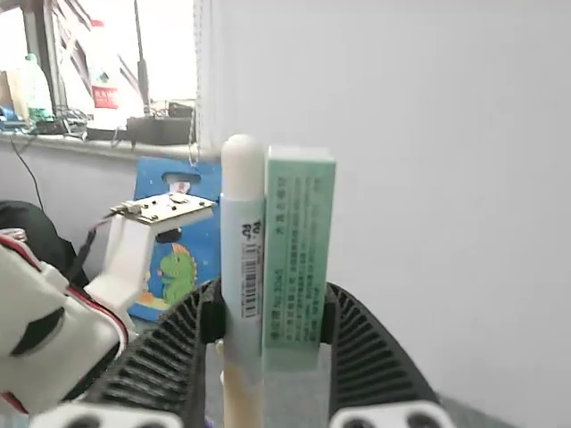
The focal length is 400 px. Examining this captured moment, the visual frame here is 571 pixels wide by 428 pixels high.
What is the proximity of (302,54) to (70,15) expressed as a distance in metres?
0.956

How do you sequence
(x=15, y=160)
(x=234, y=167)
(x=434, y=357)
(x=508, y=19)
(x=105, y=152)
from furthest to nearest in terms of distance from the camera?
(x=15, y=160) → (x=105, y=152) → (x=434, y=357) → (x=508, y=19) → (x=234, y=167)

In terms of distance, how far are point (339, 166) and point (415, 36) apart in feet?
0.610

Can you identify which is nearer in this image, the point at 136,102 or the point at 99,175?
the point at 99,175

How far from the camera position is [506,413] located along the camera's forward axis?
0.465 metres

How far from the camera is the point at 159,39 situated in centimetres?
91.3

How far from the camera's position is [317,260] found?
0.113 m

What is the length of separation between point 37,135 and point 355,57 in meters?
0.934

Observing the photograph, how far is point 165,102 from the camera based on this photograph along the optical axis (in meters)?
0.929

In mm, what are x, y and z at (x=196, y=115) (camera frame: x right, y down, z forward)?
(-172, -174, 709)

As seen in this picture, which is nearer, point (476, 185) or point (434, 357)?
point (476, 185)

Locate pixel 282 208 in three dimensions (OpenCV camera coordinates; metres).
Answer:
(-0.003, -0.002, 0.106)

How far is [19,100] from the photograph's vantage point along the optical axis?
1.256 m

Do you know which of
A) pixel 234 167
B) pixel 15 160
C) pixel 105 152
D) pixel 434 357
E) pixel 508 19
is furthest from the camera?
pixel 15 160

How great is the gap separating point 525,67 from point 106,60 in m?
0.943

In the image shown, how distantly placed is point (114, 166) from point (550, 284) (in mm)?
812

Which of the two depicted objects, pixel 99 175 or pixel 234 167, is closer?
pixel 234 167

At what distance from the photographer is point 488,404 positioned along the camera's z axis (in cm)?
47.9

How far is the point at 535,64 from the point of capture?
40.9 centimetres

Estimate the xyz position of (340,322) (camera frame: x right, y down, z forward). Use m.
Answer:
(0.012, 0.029, 0.108)

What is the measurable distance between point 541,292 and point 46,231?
976 mm

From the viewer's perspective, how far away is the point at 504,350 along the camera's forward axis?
1.537 ft

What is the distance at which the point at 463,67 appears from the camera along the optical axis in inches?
17.70
